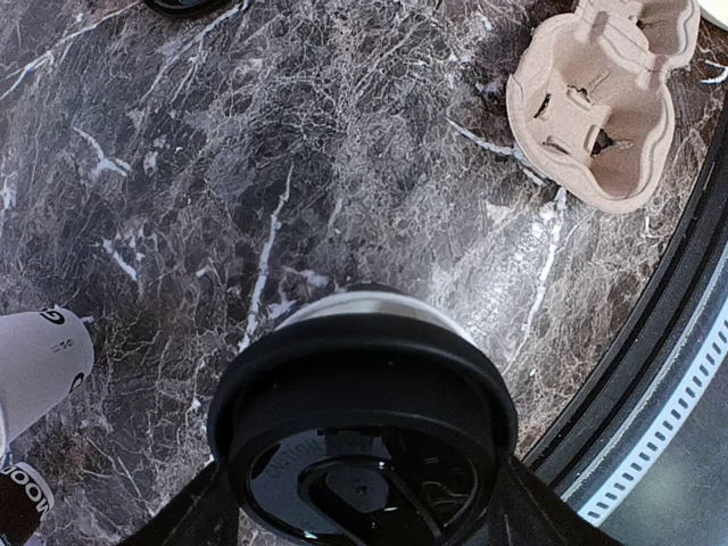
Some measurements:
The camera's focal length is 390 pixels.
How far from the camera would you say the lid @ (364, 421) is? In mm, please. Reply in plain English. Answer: It's 74 millimeters away.
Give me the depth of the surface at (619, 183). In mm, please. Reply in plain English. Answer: Depth: 187 millimeters.
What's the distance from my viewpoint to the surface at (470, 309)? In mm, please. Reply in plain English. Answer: Close to 231 millimeters.
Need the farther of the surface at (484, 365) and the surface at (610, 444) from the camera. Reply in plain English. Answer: The surface at (610, 444) sits farther back.
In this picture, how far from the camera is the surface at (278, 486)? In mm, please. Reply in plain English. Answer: It's 87 millimeters away.
